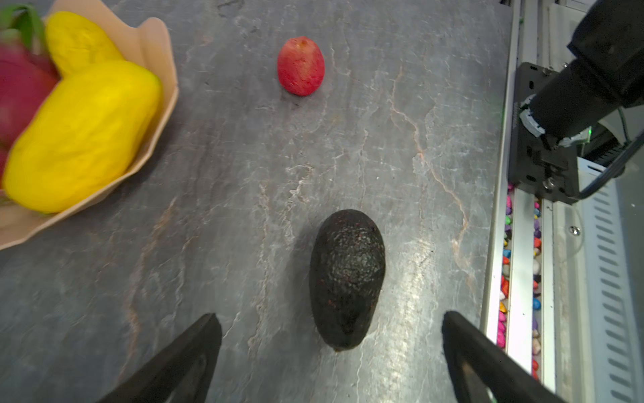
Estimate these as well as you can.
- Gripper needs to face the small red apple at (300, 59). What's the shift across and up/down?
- left: 2.3 centimetres and up: 10.3 centimetres
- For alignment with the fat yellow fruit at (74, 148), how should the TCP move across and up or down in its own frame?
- left: 16.8 centimetres and up: 4.7 centimetres
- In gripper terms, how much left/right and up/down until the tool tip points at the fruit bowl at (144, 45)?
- left: 18.2 centimetres and up: 11.5 centimetres
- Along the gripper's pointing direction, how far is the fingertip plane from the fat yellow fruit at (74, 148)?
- 9.2 centimetres
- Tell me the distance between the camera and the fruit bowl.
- 23.1 centimetres
